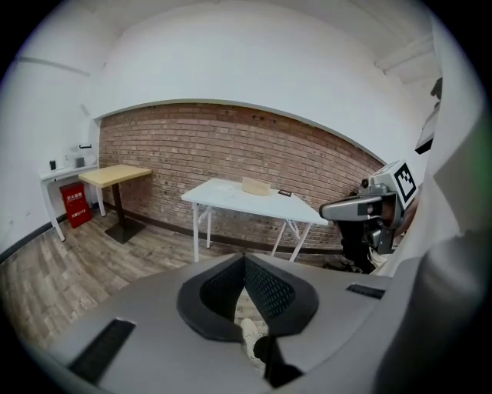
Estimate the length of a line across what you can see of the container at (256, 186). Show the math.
True span ≈ 21.0 cm
Edges: (241, 184), (270, 189)
Span in the image = √((270 − 241)² + (189 − 184)²) = 29 px
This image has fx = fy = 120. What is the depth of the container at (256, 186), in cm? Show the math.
Distance from the camera = focal length × true span / span in the image = 120 × 21.0 / 29 = 86.9 cm
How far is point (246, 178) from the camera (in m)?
0.827
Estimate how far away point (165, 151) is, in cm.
103.4
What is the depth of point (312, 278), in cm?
5.3
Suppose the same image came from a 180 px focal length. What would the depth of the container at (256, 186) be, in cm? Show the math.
Distance from the camera = focal length × true span / span in the image = 180 × 21.0 / 29 = 130.3 cm
